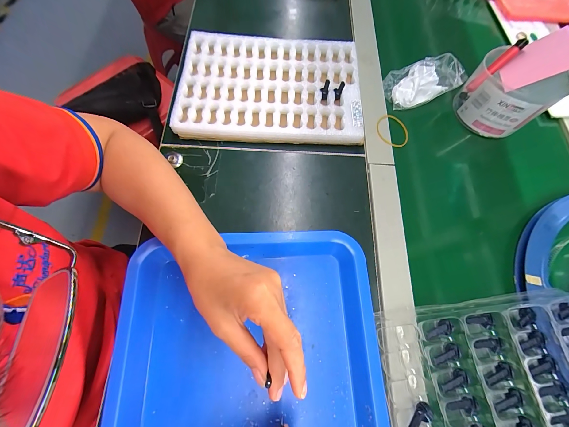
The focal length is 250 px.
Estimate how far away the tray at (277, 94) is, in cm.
38.7
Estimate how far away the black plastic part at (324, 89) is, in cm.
37.4
